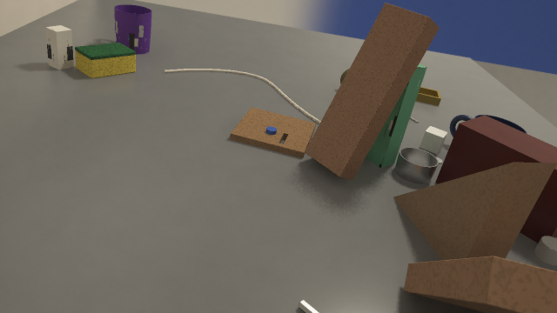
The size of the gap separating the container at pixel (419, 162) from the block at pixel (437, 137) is 7.4 centimeters.
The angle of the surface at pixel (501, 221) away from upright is 0°.
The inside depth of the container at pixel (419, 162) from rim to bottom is 2.8 centimeters.
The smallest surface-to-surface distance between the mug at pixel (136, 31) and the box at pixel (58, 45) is 12.8 centimeters.
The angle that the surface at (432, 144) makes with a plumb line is 0°.
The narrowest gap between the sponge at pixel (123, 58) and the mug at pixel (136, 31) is 5.8 centimeters.
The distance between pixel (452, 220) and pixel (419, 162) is 21.1 centimeters.
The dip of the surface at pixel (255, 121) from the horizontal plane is 0°.
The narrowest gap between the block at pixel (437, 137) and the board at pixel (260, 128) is 18.1 centimeters.
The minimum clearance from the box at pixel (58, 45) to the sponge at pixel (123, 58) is 0.6 centimeters.
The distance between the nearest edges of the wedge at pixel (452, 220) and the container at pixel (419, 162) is 3.3 centimeters.
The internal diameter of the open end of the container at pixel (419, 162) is 5.4 centimeters.
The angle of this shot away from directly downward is 61°.
